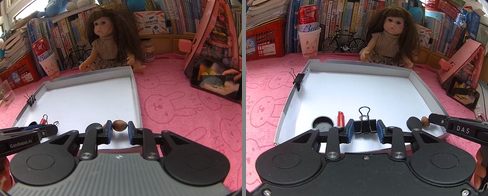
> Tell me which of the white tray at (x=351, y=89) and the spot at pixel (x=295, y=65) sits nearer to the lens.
The white tray at (x=351, y=89)
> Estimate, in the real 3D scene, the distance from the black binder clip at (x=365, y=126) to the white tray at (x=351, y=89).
11.5 centimeters
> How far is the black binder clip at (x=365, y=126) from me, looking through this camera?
15.5 centimeters
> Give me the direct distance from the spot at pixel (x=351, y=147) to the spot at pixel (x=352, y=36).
38.7 centimeters
